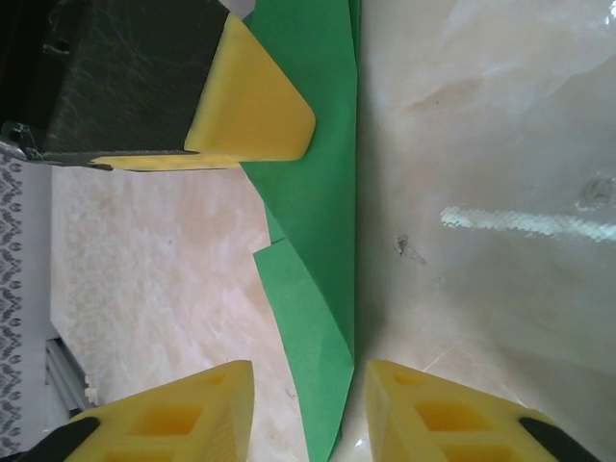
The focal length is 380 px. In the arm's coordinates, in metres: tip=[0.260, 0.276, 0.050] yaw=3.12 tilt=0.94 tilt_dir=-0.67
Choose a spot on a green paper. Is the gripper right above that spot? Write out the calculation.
Green paper: pixel (328, 67)
Going straight down, the gripper lands at: (402, 351)
Offset right in the picture ≈ -0.017 m
Offset up in the picture ≈ 0.095 m
Picture right, in the arm's axes = (cos(yaw), sin(yaw)) = (cos(3.12), sin(3.12)) = (-1.000, 0.022)
Picture up, in the arm's axes = (-sin(yaw), cos(yaw)) = (-0.022, -1.000)
Move = offset right × picture right + offset up × picture up = -0.017 × (-1.000, 0.022) + 0.095 × (-0.022, -1.000) = (0.015, -0.095) m
New position = tip + move = (0.260, 0.276) + (0.015, -0.095) = (0.275, 0.181) m
Length of the move = √(0.015² + (-0.095)²) = 0.096 m
Lined up (within 0.02 m)? 0.096 ≥ 0.02, so no
